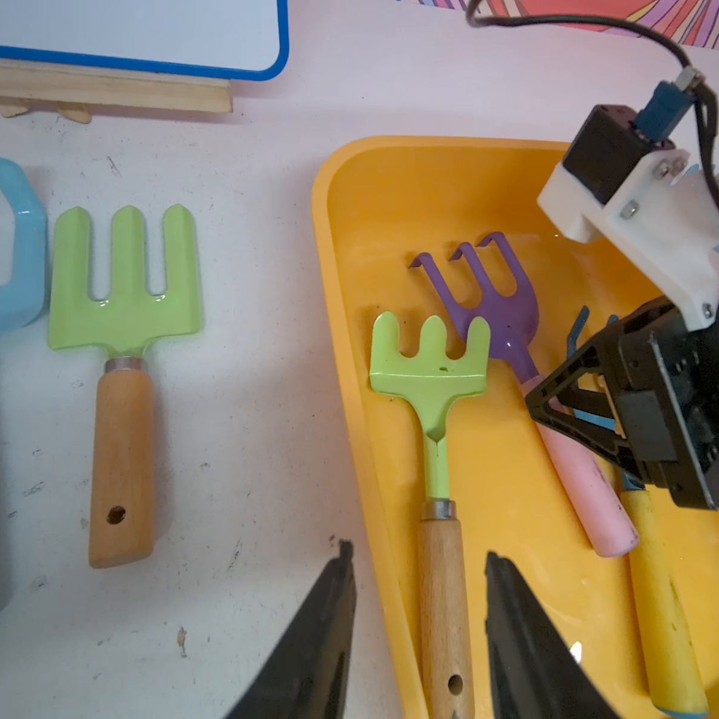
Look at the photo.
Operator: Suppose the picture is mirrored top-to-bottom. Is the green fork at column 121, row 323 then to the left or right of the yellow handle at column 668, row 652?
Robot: left
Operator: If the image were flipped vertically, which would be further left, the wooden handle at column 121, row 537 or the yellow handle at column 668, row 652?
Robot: the wooden handle
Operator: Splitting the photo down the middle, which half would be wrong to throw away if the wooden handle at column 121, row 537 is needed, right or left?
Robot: left
